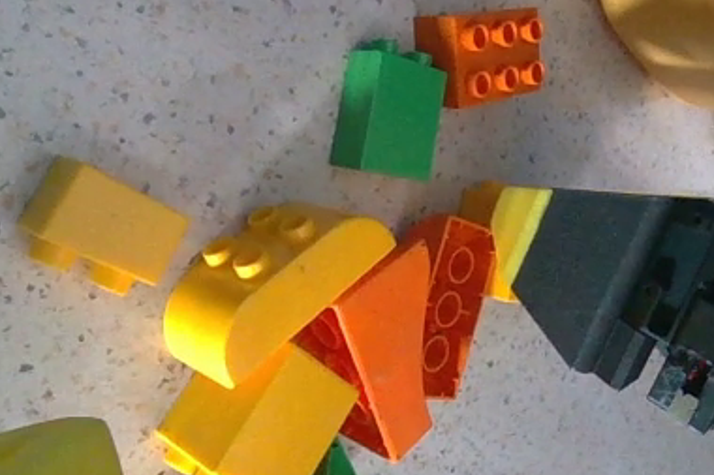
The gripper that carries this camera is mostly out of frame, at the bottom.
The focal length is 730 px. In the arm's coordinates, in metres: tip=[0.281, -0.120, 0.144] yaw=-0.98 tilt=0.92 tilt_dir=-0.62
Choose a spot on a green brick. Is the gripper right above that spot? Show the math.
Green brick: at (393, 96)
Going straight down, the gripper lands at: (55, 266)
Offset right in the image ≈ 0.098 m
Offset up in the image ≈ 0.037 m
Image right, in the arm's axes = (cos(yaw), sin(yaw)) = (cos(-0.98), sin(-0.98)) = (0.557, -0.830)
Image up, in the arm's axes = (-sin(yaw), cos(yaw)) = (0.830, 0.557)
Move = offset right × image right + offset up × image up = 0.098 × (0.557, -0.830) + 0.037 × (0.830, 0.557) = (0.085, -0.061) m
Goal = tip + move = (0.281, -0.120) + (0.085, -0.061) = (0.366, -0.181) m
Length of the move = √(0.085² + (-0.061)²) = 0.105 m
Lined up (within 0.02 m)? 0.105 ≥ 0.02, so no
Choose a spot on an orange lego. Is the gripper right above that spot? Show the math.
Orange lego: at (489, 51)
Going straight down, the gripper lands at: (55, 266)
Offset right in the image ≈ 0.140 m
Offset up in the image ≈ 0.051 m
Image right, in the arm's axes = (cos(yaw), sin(yaw)) = (cos(-0.98), sin(-0.98)) = (0.557, -0.830)
Image up, in the arm's axes = (-sin(yaw), cos(yaw)) = (0.830, 0.557)
Move = offset right × image right + offset up × image up = 0.140 × (0.557, -0.830) + 0.051 × (0.830, 0.557) = (0.120, -0.088) m
Goal = tip + move = (0.281, -0.120) + (0.120, -0.088) = (0.401, -0.208) m
Length of the move = √(0.120² + (-0.088)²) = 0.149 m
Lined up (within 0.02 m)? 0.149 ≥ 0.02, so no
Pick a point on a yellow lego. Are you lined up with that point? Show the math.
Yellow lego: at (83, 214)
Going straight down, the gripper lands at: (55, 266)
Offset right in the image ≈ 0.001 m
Offset up in the image ≈ 0.015 m
Image right, in the arm's axes = (cos(yaw), sin(yaw)) = (cos(-0.98), sin(-0.98)) = (0.557, -0.830)
Image up, in the arm's axes = (-sin(yaw), cos(yaw)) = (0.830, 0.557)
Move = offset right × image right + offset up × image up = 0.001 × (0.557, -0.830) + 0.015 × (0.830, 0.557) = (0.013, 0.008) m
Goal = tip + move = (0.281, -0.120) + (0.013, 0.008) = (0.294, -0.112) m
Length of the move = √(0.013² + 0.008²) = 0.015 m
Lined up (within 0.02 m)? 0.015 < 0.02, so yes
